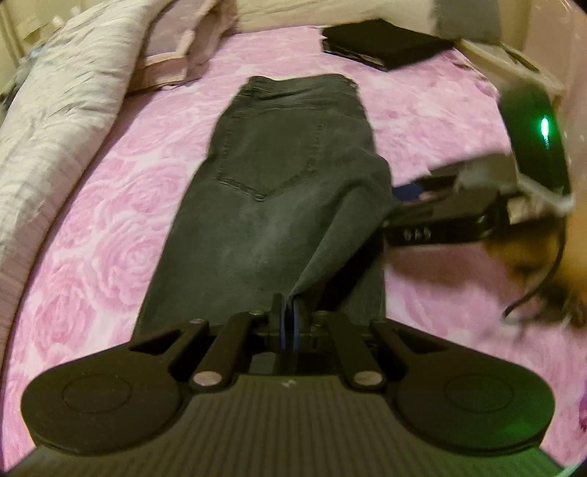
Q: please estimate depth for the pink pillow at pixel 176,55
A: 44.4 centimetres
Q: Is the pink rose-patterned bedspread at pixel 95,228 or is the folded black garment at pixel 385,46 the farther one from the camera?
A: the folded black garment
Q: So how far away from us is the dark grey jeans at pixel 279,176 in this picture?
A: 28.3 centimetres
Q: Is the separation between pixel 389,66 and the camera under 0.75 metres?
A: yes
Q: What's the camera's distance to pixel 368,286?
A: 20.4 centimetres
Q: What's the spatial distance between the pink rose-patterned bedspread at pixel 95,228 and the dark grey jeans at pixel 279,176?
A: 25.5 centimetres
